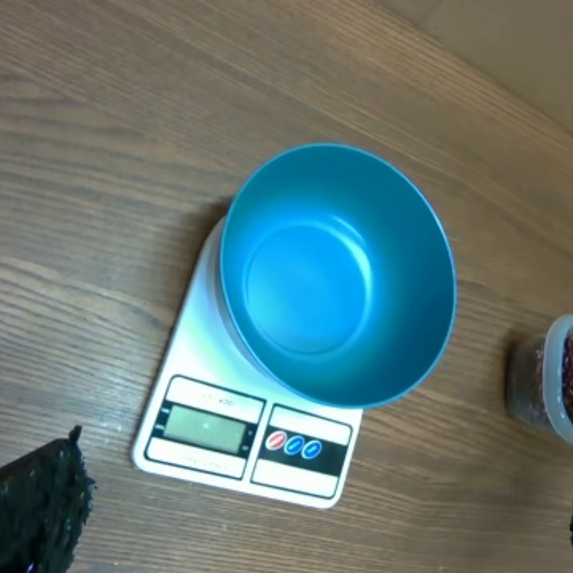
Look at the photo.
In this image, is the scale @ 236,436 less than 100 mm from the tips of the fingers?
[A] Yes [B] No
[B]
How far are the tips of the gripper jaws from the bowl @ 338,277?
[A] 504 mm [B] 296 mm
[B]
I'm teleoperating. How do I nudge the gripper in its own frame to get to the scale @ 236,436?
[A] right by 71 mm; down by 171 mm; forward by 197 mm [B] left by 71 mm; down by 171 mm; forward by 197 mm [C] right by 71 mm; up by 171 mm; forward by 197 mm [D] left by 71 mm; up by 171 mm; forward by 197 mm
[B]
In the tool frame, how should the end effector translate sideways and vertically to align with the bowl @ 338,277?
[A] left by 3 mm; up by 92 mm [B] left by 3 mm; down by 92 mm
[B]
